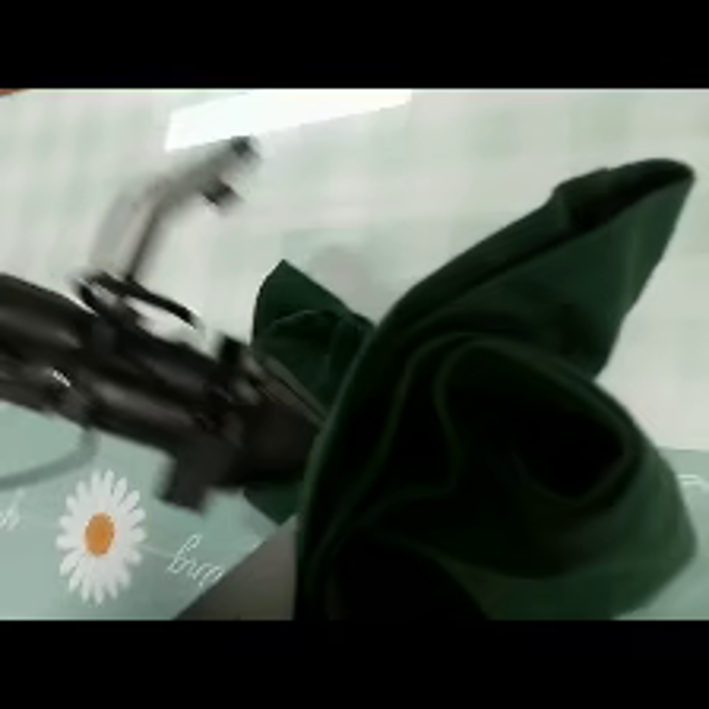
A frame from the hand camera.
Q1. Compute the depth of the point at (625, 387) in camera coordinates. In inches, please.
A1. The point at (625, 387) sits about 17.7 inches away.

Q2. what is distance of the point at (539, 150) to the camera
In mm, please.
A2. 517 millimetres.

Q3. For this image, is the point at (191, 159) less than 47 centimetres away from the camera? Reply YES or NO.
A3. NO

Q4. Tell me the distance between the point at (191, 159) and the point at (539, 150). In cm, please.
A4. 34.4 centimetres

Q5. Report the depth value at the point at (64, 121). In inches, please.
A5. Roughly 33.1 inches from the viewpoint.

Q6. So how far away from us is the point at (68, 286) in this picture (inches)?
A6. 30.5 inches, roughly.

